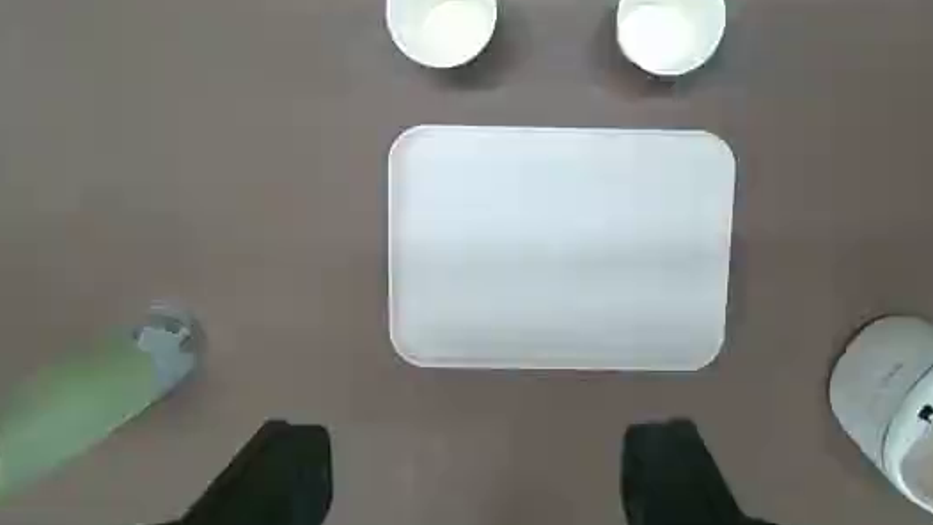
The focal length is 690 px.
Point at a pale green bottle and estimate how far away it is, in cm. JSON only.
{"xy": [61, 407], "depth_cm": 47.3}
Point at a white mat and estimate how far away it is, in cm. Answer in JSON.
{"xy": [563, 247], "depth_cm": 61.6}
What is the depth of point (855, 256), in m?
0.621
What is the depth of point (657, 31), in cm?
59.2
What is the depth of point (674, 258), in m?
0.617
